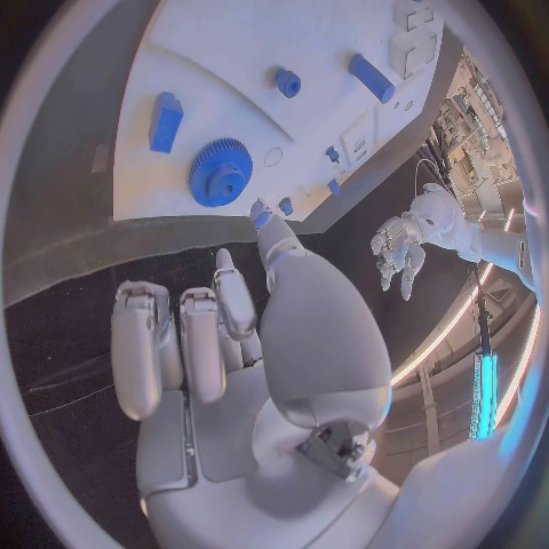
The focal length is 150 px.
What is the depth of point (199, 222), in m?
0.182
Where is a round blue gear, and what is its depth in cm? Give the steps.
Position in the image: (222, 170)
Edges: (200, 202), (240, 142)
Size in pixels = √((240 - 200)² + (202 - 142)²) = 72 px
Physical size ≈ 5.9 cm
Depth = focal length · physical size / size in pixels = 150 · 5.9 / 72 = 12.3 cm
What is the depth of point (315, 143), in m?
0.169
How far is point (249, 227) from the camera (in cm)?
27.9
